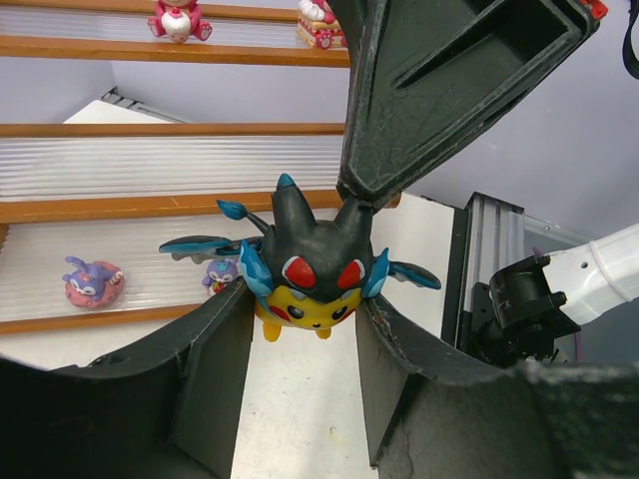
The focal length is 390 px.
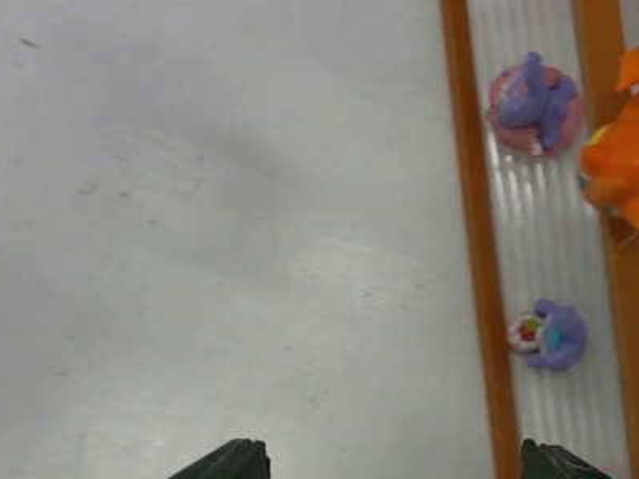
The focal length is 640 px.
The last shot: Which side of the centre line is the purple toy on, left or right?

right

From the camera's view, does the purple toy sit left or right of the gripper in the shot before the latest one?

left

